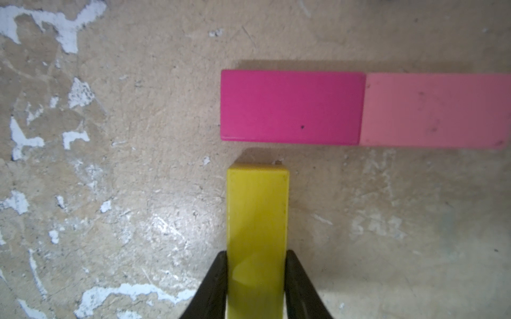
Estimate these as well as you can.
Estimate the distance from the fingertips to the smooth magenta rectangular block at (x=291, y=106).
About 0.075 metres.

